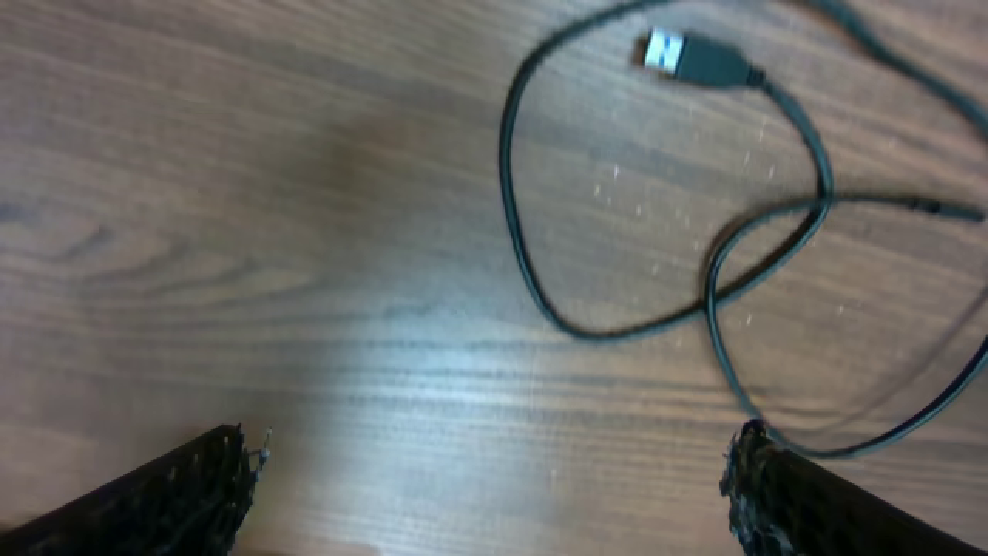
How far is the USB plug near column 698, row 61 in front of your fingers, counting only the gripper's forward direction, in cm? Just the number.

12.5

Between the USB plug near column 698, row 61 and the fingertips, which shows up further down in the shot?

the fingertips

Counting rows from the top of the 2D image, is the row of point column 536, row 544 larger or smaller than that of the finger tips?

larger

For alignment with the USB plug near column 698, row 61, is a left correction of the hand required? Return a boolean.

false

